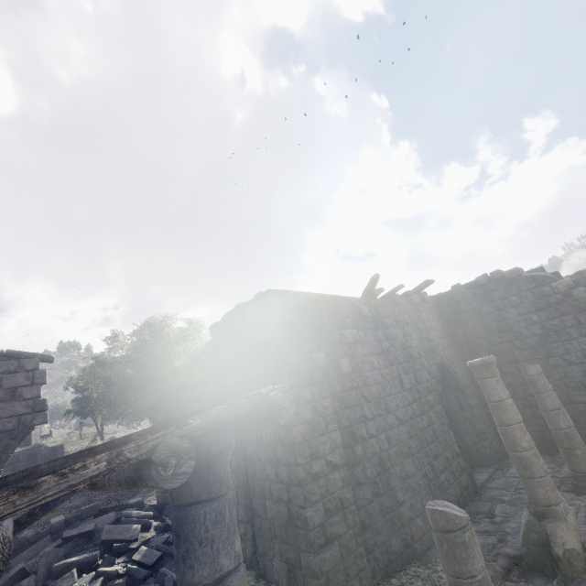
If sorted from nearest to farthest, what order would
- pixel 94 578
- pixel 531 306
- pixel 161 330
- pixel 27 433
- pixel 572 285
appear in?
pixel 94 578 → pixel 27 433 → pixel 572 285 → pixel 531 306 → pixel 161 330

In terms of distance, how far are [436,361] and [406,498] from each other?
5.38 m

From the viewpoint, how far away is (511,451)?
6.33 meters

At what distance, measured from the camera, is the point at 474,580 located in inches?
150

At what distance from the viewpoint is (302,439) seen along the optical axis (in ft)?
19.9

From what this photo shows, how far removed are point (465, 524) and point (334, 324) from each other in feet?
17.2

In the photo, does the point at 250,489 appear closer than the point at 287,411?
No

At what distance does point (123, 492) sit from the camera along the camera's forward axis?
17.4 meters

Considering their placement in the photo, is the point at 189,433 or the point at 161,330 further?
the point at 161,330

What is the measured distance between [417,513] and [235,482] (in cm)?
505

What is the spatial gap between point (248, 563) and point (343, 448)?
4448 millimetres

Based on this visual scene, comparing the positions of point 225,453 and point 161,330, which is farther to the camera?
point 161,330

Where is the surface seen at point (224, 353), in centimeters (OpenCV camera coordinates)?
(-212, 190, 912)

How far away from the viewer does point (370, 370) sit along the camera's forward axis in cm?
875

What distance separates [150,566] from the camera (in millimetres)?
7555

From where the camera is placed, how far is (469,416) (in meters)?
11.3

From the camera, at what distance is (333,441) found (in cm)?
648

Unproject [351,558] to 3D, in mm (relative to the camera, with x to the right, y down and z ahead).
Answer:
(1131, 5174, 5699)

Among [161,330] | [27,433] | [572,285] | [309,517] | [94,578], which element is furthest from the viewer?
[161,330]

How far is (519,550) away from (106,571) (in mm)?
9855

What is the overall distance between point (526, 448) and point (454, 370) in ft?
19.0

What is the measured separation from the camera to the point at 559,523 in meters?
5.66

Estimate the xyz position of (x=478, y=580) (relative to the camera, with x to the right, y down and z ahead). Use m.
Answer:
(2.42, 3.75, 3.82)
